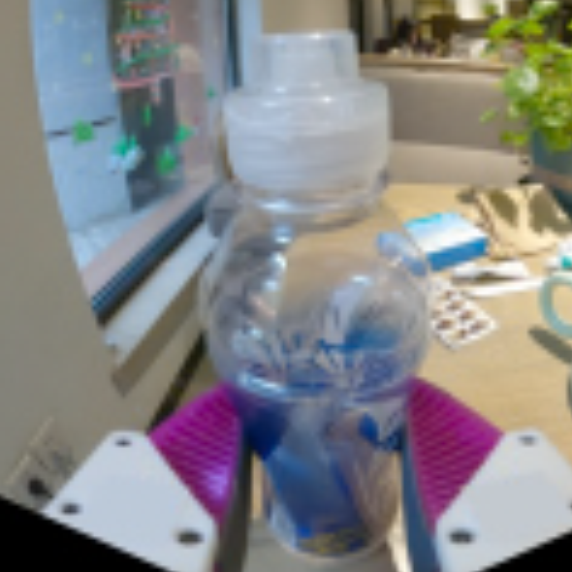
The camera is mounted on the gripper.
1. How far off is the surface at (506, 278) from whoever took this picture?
about 39.5 centimeters
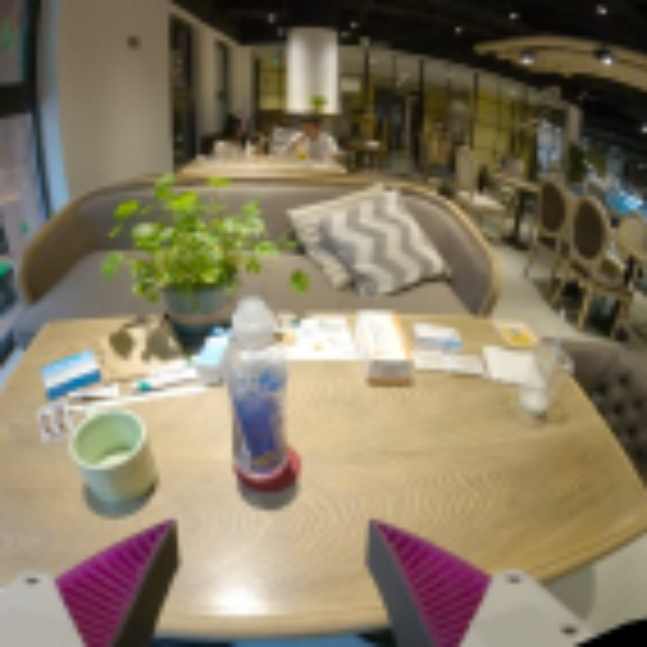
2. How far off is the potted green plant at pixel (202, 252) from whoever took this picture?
about 63.2 centimeters
